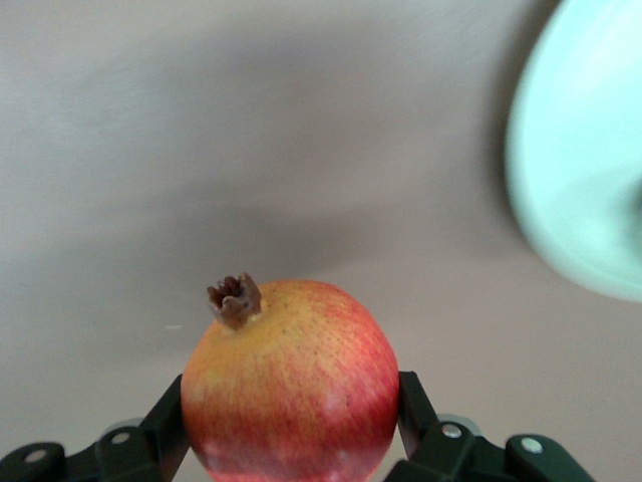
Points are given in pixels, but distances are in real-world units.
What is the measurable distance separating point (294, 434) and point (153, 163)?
213mm

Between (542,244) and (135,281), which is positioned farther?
(135,281)

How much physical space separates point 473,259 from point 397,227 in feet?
0.193

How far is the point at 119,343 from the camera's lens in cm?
34.8

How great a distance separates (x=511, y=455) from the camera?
9.9 centimetres

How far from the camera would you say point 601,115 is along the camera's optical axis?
0.697 ft

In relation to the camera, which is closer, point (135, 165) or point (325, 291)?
point (325, 291)

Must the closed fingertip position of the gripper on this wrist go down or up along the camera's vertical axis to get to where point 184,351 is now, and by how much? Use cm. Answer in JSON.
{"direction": "down", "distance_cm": 3.8}

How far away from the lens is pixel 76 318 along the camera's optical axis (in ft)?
1.108

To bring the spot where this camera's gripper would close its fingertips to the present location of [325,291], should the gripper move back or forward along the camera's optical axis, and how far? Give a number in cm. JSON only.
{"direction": "back", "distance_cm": 2.8}

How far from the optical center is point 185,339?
13.25 inches

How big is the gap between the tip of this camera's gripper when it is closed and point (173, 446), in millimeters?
55

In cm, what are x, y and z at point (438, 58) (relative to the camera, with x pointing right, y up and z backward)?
(6.3, 10.0, -21.1)

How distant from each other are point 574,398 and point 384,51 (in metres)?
0.315

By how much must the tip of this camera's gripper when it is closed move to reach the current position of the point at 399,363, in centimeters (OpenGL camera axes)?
(7.5, -4.1, -16.1)

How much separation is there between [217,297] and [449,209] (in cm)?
17.8

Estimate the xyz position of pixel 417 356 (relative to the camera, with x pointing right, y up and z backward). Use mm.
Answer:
(78, -94, -319)

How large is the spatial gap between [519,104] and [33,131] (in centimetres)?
30.4

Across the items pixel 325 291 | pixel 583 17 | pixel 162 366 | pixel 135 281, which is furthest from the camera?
pixel 162 366

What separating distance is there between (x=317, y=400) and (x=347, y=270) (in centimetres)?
17.8

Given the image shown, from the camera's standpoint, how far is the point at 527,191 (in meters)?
0.232

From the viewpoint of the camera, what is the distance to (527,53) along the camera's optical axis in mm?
204

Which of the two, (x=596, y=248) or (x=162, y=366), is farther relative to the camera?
(x=162, y=366)

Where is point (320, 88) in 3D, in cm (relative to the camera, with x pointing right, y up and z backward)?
(-0.2, 8.9, -22.5)

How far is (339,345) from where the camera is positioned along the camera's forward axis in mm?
119

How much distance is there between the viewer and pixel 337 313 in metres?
0.128

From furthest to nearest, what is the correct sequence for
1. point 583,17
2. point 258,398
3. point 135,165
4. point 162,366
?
1. point 162,366
2. point 135,165
3. point 583,17
4. point 258,398
